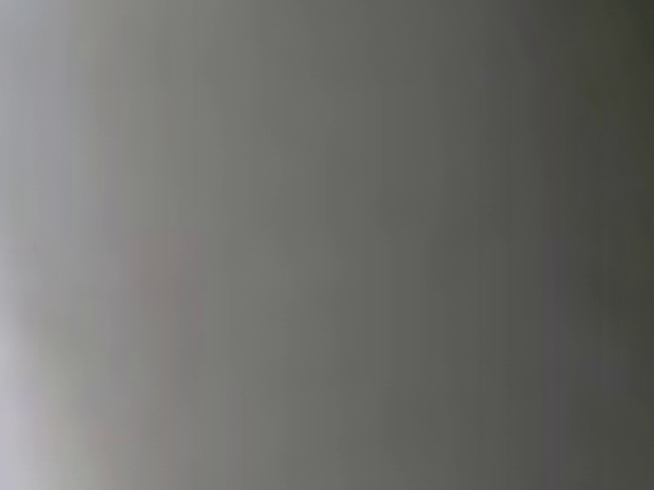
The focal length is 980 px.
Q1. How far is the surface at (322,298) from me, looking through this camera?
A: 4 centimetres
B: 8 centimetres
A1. B

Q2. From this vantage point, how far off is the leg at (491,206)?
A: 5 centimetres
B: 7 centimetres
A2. B

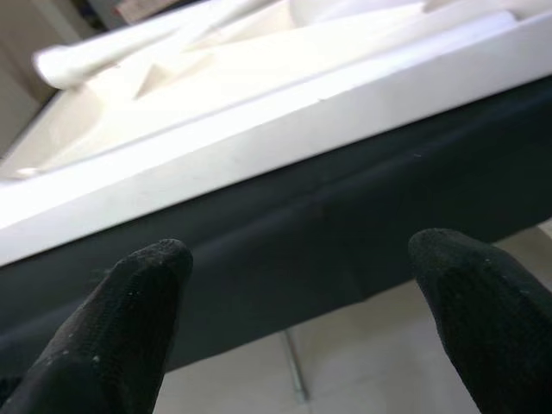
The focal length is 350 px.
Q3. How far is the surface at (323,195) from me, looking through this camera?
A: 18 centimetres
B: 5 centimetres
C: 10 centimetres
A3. A

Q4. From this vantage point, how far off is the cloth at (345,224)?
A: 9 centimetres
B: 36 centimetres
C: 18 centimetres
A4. C

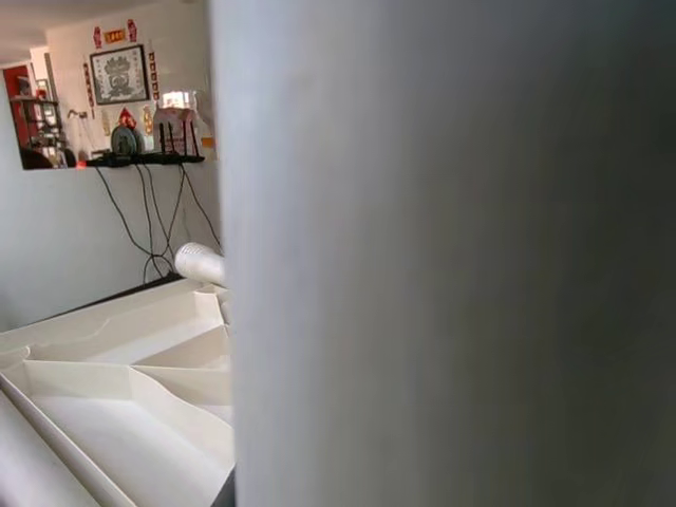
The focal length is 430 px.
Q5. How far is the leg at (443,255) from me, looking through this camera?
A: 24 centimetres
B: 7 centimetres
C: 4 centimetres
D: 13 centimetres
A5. B

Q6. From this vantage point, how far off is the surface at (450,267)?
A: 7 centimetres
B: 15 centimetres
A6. A

